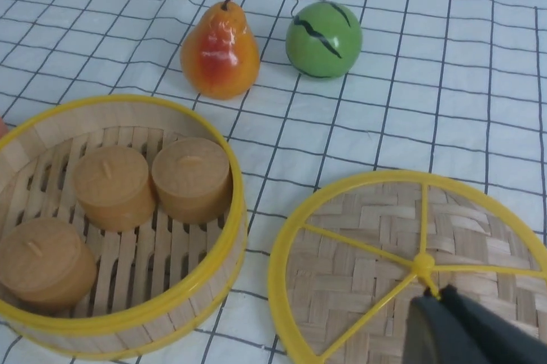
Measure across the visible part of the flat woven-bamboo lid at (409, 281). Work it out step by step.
Real size: about 22.0 cm
Edge pixels: (274, 323), (541, 241)
Size in pixels = sqrt((541 - 274)^2 + (323 - 241)^2) = 279 px
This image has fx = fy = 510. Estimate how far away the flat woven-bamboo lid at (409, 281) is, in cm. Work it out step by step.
Distance = focal length * real size / size in pixels = 510 * 22.0 / 279 = 40.2 cm
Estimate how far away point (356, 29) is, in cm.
51.4
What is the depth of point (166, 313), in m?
0.36
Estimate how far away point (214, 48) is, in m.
0.50
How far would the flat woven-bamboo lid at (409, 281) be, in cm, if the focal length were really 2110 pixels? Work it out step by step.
Distance = focal length * real size / size in pixels = 2110 * 22.0 / 279 = 166.4 cm
